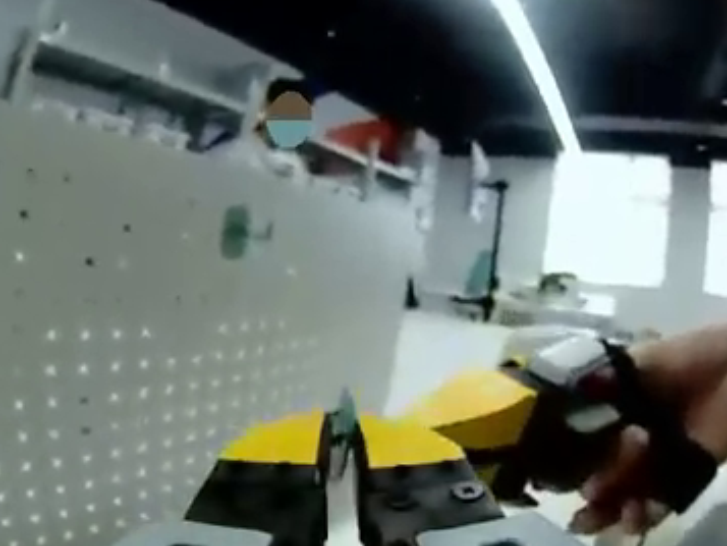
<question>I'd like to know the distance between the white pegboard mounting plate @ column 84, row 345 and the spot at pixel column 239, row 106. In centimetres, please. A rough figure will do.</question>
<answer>Roughly 263 centimetres in a straight line.</answer>
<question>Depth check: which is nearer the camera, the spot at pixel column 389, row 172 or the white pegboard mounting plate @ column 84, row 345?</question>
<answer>The nearer one is the white pegboard mounting plate @ column 84, row 345.</answer>
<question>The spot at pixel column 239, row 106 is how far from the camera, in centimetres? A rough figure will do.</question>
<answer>Maybe 256 centimetres.</answer>
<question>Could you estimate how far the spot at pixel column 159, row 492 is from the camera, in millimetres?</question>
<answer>The camera is 324 millimetres from the spot at pixel column 159, row 492.</answer>
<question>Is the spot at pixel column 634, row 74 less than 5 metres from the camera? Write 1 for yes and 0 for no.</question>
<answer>1</answer>
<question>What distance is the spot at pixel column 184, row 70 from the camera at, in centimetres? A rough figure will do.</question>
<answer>Close to 274 centimetres.</answer>
